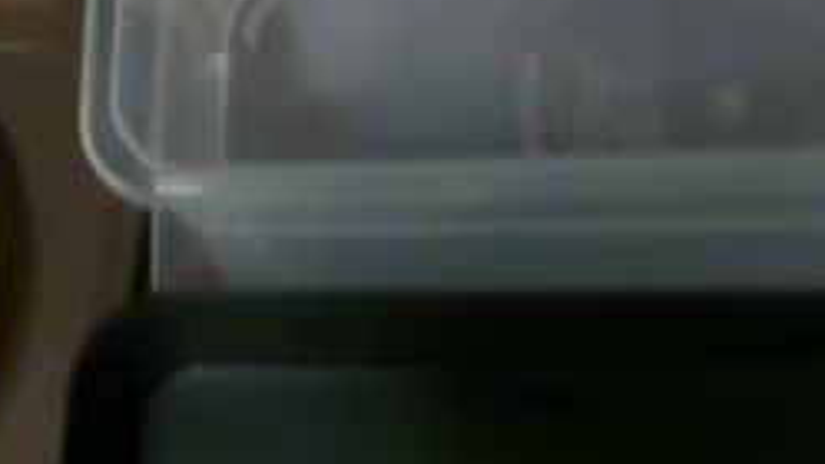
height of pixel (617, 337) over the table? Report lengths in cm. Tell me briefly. It's 1.8 centimetres up.
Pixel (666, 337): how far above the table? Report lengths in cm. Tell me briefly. Its height is 1.8 centimetres.
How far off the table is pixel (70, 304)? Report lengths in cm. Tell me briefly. It's 0.0 centimetres up.
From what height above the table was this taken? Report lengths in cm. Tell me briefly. The camera is at 29.1 centimetres.
